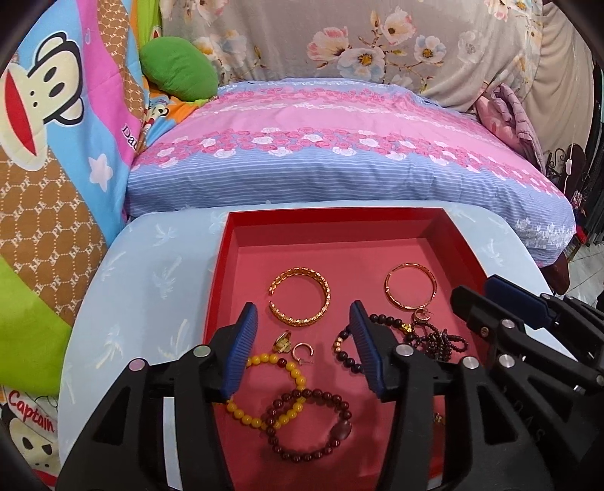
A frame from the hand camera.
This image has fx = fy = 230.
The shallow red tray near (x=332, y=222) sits 23.8 centimeters from the camera.
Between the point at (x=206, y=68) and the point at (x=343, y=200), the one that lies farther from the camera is the point at (x=206, y=68).
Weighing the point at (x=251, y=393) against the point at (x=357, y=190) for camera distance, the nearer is the point at (x=251, y=393).
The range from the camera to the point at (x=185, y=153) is 35.6 centimeters.
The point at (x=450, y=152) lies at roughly 41.2 centimeters from the camera.
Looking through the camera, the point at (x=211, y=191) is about 33.5 centimeters away.
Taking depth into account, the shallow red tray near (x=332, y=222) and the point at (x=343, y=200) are 10.7 centimeters apart.
